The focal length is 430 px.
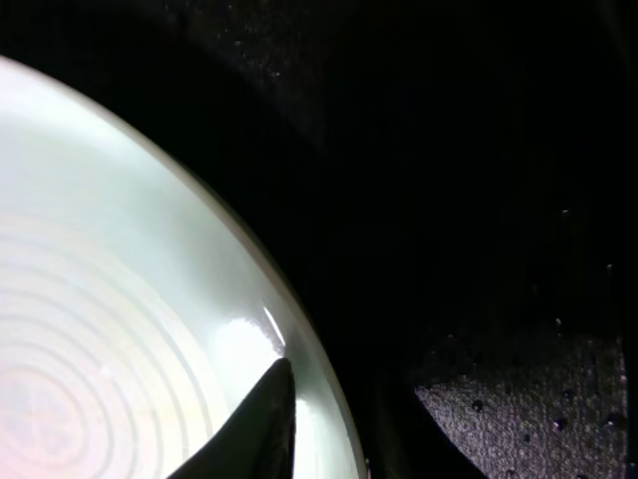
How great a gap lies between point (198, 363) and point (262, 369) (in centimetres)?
1.7

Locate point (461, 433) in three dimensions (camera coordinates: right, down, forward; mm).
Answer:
(32, 44, 96)

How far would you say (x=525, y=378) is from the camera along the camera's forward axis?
0.295 ft

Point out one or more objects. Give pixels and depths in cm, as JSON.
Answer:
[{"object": "plate", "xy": [63, 266], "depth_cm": 10.7}, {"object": "wet tray", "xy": [542, 200], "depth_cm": 8.0}]

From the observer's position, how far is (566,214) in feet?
0.26

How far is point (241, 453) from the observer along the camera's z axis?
6.3 cm

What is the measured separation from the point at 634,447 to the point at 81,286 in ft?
0.43

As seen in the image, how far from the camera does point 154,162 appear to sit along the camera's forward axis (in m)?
0.09

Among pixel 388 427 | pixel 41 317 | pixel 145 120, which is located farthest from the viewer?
pixel 41 317

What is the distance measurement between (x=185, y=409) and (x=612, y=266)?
0.333 ft

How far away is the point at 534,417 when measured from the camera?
3.61 inches

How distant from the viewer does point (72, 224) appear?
103 millimetres

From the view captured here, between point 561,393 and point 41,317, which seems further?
point 41,317

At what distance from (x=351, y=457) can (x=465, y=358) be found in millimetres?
34

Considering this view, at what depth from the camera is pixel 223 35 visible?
0.09 meters

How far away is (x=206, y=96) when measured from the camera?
8.5 cm

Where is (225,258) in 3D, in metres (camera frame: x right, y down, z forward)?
(-0.020, 0.004, 0.093)

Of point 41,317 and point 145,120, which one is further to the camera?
point 41,317
